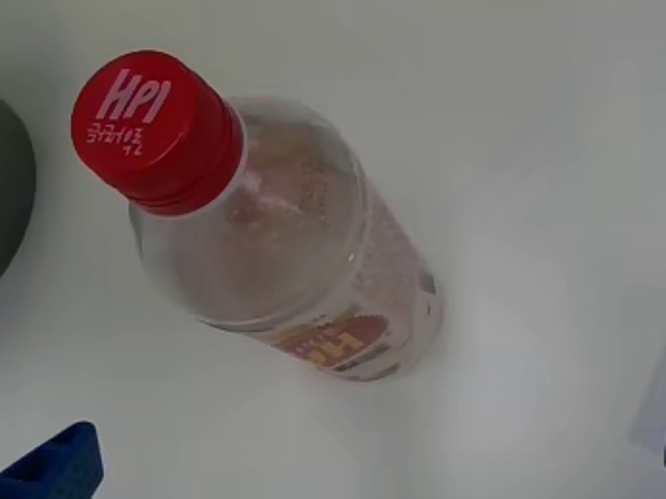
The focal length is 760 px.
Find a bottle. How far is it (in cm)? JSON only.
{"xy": [267, 219], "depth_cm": 18.8}
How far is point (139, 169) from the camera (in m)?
0.155
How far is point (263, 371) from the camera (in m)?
0.354
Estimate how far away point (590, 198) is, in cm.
34.3
